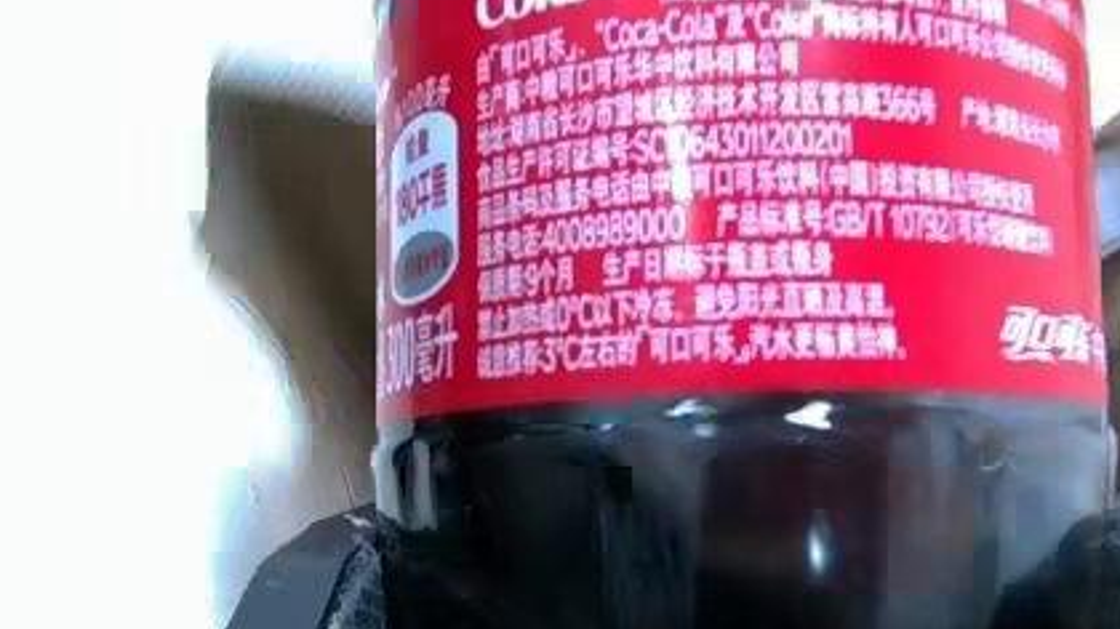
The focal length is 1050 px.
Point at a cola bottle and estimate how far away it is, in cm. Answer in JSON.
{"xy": [742, 363], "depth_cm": 7.0}
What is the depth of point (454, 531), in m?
0.077
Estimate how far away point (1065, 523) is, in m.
0.076
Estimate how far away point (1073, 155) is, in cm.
8.2
